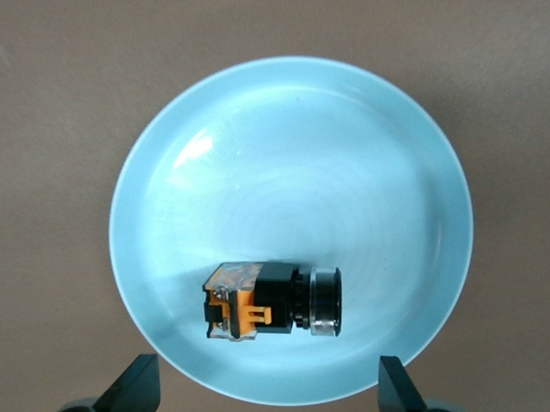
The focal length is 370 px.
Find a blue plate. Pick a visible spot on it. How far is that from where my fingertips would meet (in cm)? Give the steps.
Where the fingertips would meet: at (268, 376), depth ≈ 16.4 cm
Blue plate: at (285, 159), depth ≈ 19.0 cm
Ahead = object depth - fingertip depth = 19.0 - 16.4 = 2.6 cm
Right of the fingertips ≈ 0.7 cm
Down from the fingertips ≈ -10.1 cm
Distance = √(ahead² + right² + down²) = √(2.6² + 0.7² + (-10.1)²) = 10.5 cm
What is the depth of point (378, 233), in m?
0.203
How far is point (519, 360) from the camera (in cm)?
23.7
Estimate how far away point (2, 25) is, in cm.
17.6
